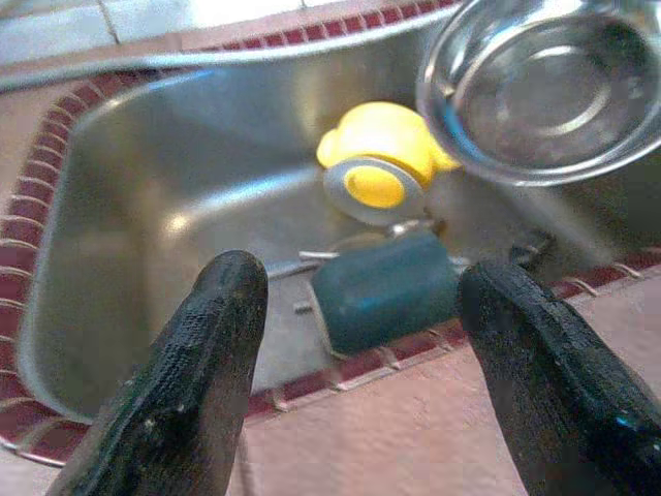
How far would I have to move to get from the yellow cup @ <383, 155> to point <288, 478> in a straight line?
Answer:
A straight line from the yellow cup @ <383, 155> to point <288, 478> would be 11.4 in long.
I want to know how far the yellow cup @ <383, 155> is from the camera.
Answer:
Seen from the camera, the yellow cup @ <383, 155> lies at a depth of 14.3 in.
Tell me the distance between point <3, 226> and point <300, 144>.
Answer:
Point <3, 226> and point <300, 144> sit about 10.7 in from each other.
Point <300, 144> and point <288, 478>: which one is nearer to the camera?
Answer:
The nearer to the camera, of point <300, 144> and point <288, 478>, is point <288, 478>.
